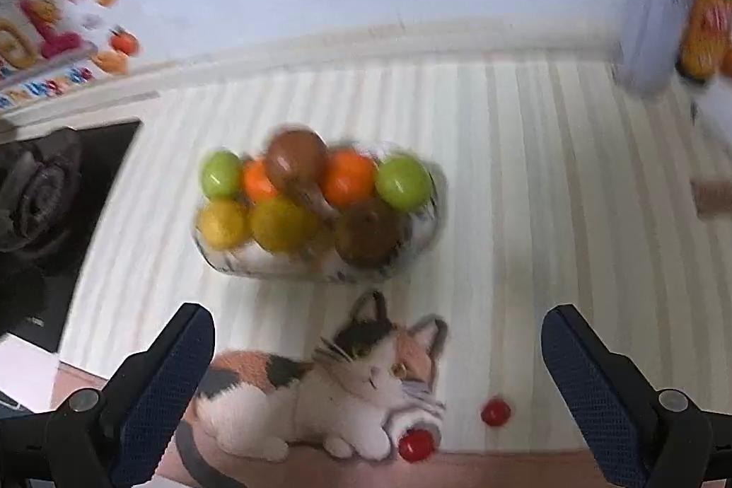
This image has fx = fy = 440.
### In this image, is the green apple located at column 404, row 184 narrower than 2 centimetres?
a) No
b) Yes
a

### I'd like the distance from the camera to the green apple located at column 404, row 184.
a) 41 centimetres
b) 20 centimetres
a

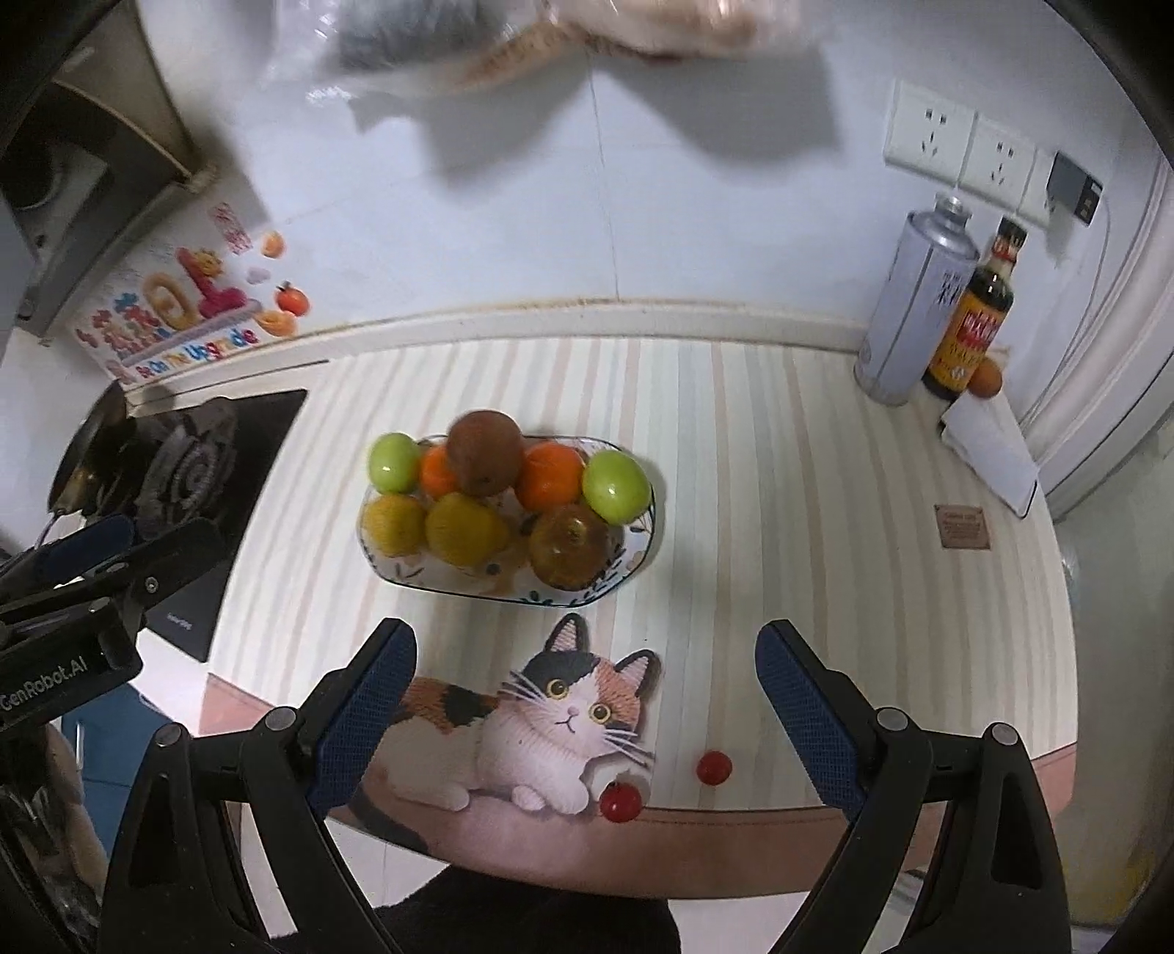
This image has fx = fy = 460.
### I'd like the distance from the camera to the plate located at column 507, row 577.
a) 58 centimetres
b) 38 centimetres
b

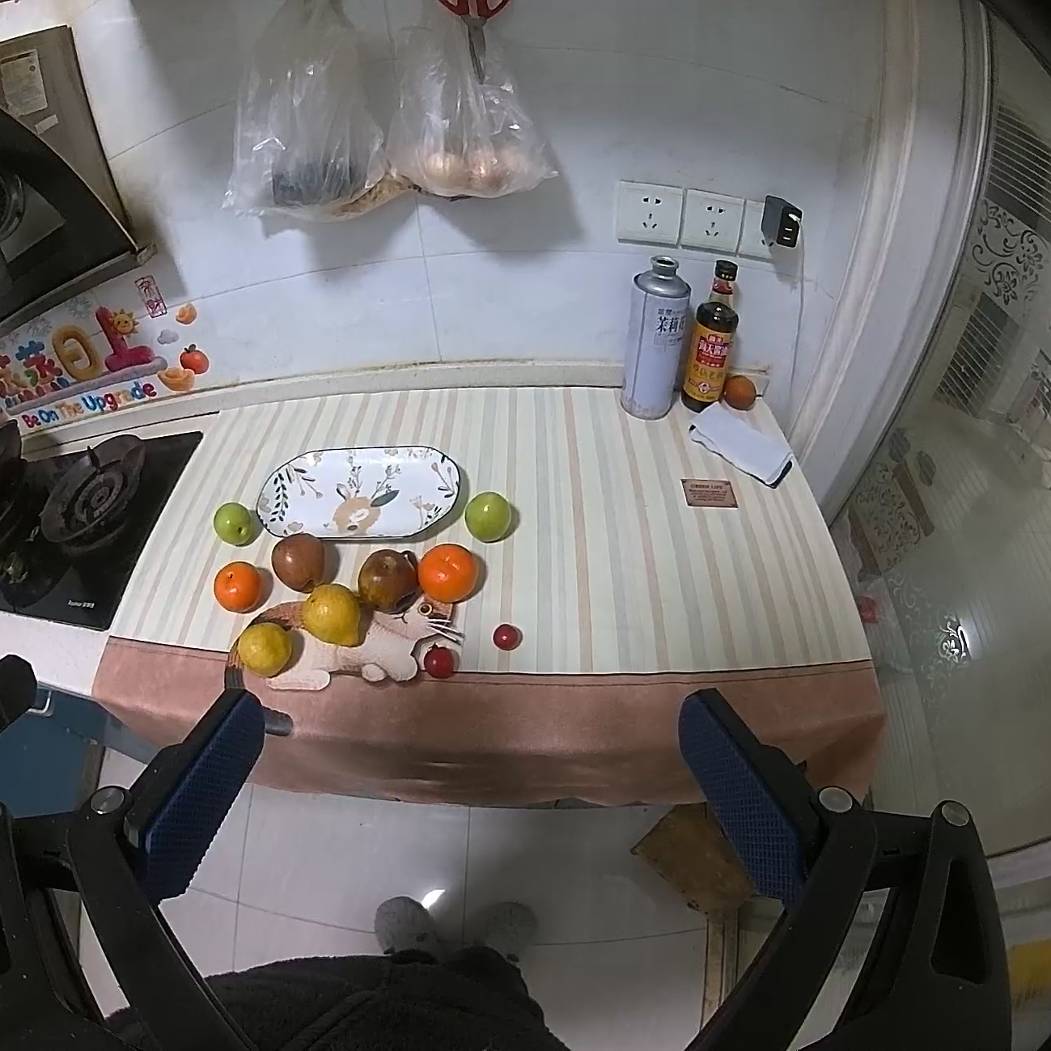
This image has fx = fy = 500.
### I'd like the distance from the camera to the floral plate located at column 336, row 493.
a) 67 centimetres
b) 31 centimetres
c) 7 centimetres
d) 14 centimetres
a

